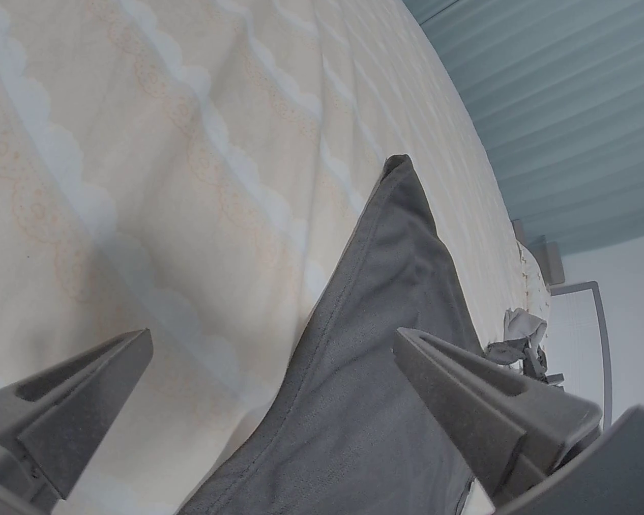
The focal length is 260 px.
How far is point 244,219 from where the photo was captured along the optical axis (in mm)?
129

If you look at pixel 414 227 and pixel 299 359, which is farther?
pixel 414 227

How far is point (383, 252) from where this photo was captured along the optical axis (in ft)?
0.695

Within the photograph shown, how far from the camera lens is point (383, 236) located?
214mm

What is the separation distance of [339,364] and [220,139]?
14.5cm

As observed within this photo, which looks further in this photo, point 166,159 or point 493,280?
point 493,280

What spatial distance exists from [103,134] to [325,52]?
22.1cm

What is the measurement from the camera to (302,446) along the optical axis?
131mm

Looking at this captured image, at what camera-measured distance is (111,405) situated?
60mm

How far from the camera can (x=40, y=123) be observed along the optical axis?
56 millimetres

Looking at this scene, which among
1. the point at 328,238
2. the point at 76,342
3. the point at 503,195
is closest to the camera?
the point at 76,342

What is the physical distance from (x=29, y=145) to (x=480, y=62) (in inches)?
64.63

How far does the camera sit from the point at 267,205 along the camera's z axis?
0.458 feet

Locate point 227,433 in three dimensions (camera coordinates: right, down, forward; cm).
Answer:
(-4.0, 8.5, 11.1)

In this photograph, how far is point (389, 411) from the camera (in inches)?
7.62

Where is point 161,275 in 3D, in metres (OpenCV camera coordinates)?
(-0.065, 0.009, 0.096)

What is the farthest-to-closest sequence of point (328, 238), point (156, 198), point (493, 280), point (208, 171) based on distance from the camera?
1. point (493, 280)
2. point (328, 238)
3. point (208, 171)
4. point (156, 198)

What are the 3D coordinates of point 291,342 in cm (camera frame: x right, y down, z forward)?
(-1.5, 4.6, 14.2)

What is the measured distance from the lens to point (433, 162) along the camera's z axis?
0.381 meters

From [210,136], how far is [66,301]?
100mm

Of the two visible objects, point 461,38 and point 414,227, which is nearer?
point 414,227

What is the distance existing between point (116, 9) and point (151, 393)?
0.627 ft

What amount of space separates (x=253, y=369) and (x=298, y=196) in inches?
3.88
